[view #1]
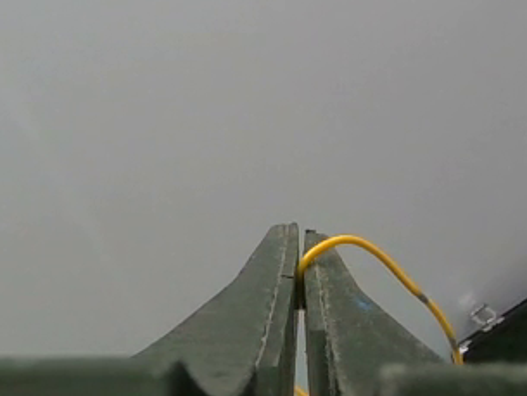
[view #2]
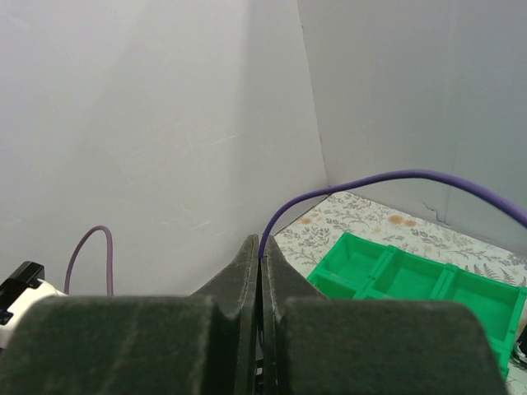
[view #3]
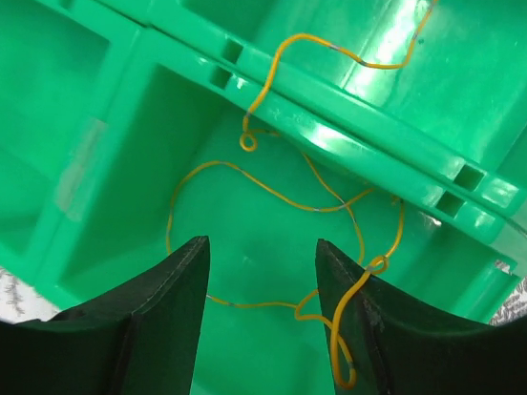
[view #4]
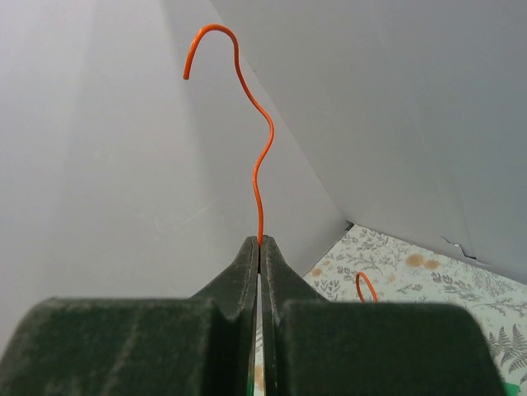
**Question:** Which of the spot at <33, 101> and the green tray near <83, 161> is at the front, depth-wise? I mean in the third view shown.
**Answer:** the green tray near <83, 161>

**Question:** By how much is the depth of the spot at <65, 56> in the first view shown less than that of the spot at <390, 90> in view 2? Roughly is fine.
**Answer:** 14 cm

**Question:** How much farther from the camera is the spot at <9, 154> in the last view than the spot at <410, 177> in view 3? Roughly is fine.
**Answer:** 49 cm

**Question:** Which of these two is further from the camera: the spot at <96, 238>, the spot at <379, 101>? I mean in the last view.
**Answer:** the spot at <96, 238>

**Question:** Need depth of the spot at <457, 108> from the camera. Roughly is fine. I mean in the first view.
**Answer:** 74 cm

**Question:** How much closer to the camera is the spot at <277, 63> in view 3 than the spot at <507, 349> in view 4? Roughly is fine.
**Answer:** 38 cm

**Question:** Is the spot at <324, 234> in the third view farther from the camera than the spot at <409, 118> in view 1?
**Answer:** no

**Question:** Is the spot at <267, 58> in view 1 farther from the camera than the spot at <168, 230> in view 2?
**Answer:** no

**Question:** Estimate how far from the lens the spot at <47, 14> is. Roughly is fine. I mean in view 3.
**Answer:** 23 cm

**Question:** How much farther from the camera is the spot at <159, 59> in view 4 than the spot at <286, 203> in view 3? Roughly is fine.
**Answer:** 49 cm

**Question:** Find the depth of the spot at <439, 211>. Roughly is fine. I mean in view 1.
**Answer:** 76 cm

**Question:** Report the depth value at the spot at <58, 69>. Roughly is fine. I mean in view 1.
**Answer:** 64 cm

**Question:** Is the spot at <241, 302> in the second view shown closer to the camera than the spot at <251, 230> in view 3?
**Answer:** yes

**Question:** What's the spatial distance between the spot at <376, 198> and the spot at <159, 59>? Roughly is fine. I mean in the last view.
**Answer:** 59 cm

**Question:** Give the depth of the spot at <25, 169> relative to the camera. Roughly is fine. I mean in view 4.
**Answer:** 62 cm

